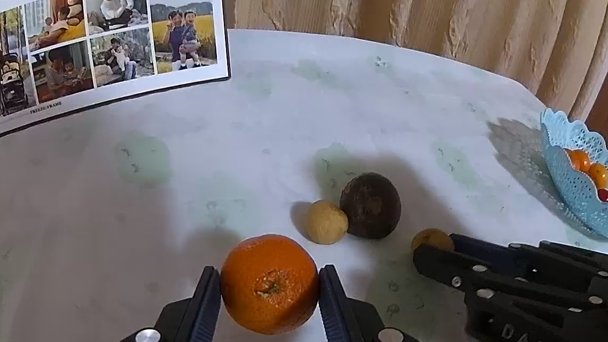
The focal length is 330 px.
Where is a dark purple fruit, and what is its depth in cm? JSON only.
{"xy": [368, 198], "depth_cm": 19.9}
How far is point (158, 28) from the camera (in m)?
0.30
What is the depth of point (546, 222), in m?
0.23
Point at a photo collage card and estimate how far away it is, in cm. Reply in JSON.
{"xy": [63, 46], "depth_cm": 25.8}
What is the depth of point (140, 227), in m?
0.20
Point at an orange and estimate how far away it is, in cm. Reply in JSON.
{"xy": [271, 282], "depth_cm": 11.0}
